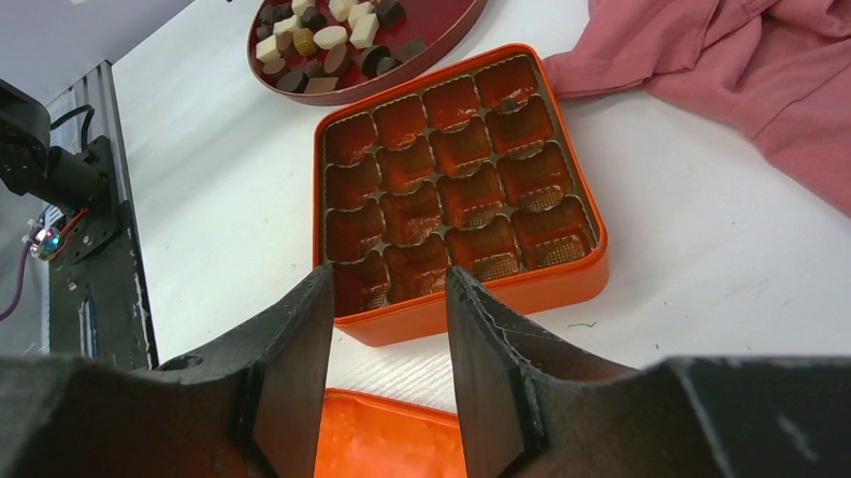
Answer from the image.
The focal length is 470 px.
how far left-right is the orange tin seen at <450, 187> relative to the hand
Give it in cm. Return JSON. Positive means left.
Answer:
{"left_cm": -4.4}
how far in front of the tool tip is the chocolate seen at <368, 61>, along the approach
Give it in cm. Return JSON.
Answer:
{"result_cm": 33.0}
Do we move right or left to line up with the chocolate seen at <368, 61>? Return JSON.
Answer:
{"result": "left"}
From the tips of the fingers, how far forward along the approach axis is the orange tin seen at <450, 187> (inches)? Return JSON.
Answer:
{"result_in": 6.0}
